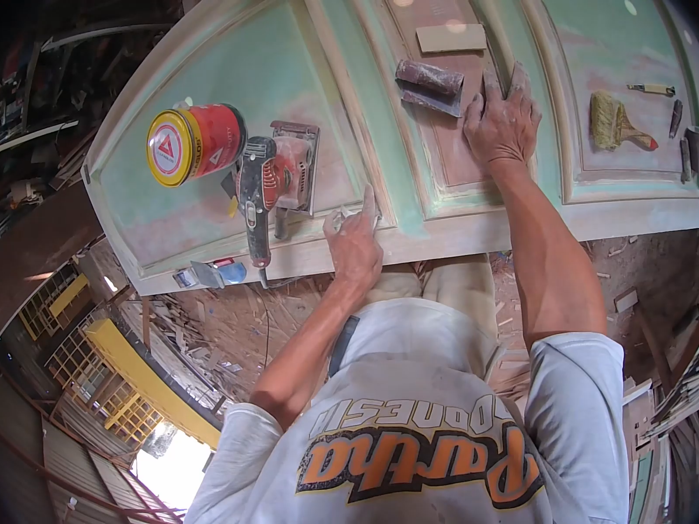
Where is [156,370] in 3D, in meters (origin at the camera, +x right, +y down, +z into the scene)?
(-1.892, 1.030, 1.955)

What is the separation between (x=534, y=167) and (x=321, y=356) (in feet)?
1.583

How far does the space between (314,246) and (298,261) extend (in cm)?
6.8

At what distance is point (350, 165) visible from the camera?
0.480 metres

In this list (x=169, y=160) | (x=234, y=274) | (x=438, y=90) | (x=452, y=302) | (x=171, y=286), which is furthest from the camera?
(x=171, y=286)

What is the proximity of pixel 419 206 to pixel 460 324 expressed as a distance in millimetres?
255

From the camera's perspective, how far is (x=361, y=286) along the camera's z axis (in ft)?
1.442

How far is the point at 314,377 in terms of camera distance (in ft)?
1.344

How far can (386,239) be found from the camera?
53.8 cm

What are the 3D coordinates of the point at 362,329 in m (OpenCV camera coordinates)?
(0.026, 0.137, 0.533)

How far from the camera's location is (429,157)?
0.435 metres

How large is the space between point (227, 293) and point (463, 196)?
2.066m

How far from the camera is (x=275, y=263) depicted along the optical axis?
65.8cm

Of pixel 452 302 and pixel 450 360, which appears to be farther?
pixel 452 302

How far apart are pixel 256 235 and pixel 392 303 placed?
30.7cm

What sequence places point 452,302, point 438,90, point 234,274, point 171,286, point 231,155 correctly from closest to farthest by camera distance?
1. point 438,90
2. point 231,155
3. point 452,302
4. point 234,274
5. point 171,286

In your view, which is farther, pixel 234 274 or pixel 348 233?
pixel 234 274

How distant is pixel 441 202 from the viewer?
46.7cm

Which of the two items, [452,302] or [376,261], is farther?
[452,302]

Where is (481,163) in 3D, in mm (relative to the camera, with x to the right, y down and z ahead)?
(217, -166, 386)

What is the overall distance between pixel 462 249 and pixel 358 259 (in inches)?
8.46

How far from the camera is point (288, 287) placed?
1.782 metres

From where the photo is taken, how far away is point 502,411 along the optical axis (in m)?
0.210
